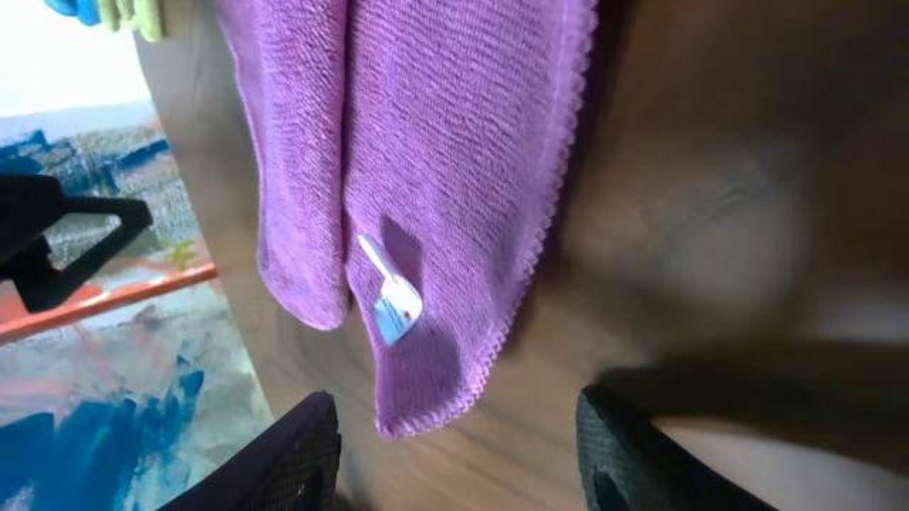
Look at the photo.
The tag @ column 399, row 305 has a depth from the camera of 6 in.
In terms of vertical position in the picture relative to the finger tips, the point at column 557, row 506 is further down.
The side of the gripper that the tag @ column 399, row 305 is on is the left.
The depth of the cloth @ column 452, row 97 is 4 in.
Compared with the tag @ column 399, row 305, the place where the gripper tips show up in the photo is lower.
